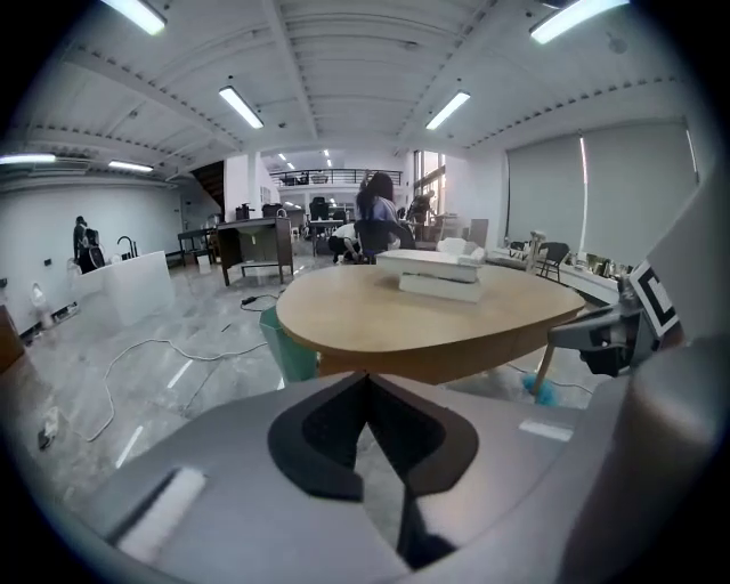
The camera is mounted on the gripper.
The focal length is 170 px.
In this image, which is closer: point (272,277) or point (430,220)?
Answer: point (272,277)
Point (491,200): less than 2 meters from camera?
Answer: nope
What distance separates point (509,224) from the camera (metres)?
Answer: 2.97
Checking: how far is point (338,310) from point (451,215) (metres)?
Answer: 5.14
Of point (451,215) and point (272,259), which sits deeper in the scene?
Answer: point (451,215)
